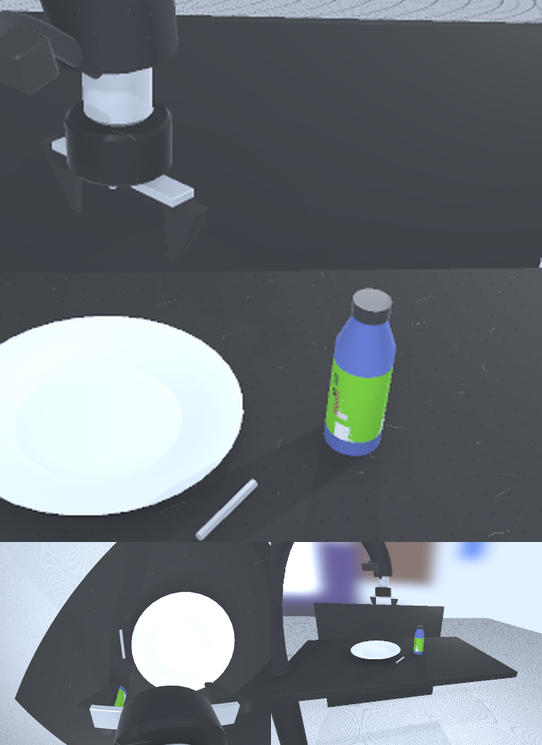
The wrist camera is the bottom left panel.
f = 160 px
* **far object the plate at pixel <182, 641> vs the point at <52, 707>:** point at <52, 707>
* **nearer of the point at <127, 700> and the point at <21, 623>:** point at <127, 700>
* **nearer the camera, the point at <111, 575> or the point at <139, 690>:** point at <111, 575>
* **estimated depth of the point at <4, 725> (centimeters):** 173.1
* **viewer distance to the point at <7, 656> (centimeters):** 132.4
